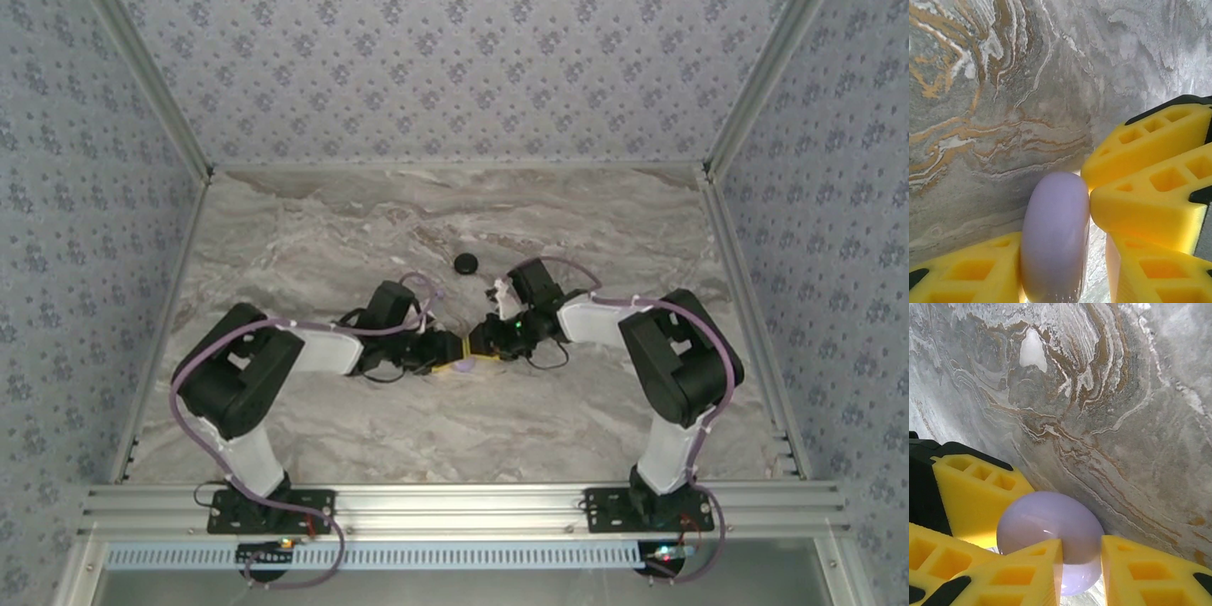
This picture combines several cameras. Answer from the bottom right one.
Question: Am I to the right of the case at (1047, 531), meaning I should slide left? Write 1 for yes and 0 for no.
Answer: 1

